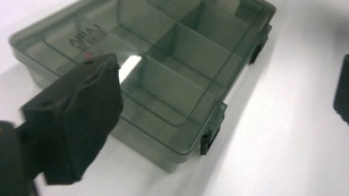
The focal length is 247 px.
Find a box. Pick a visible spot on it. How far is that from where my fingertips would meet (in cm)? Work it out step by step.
Where the fingertips would meet: at (232, 80), depth ~ 11.2 cm
Box: at (158, 42), depth ~ 19.4 cm
Forward = object depth - fingertip depth = 19.4 - 11.2 = 8.2 cm
Right of the fingertips ~ -5.1 cm
Down from the fingertips ~ -2.8 cm
Distance = sqrt(forward**2 + right**2 + down**2) = sqrt(8.2**2 + (-5.1)**2 + (-2.8)**2) = 10.1 cm
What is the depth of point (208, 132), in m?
0.17
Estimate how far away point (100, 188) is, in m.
0.16
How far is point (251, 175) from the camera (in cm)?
19.0
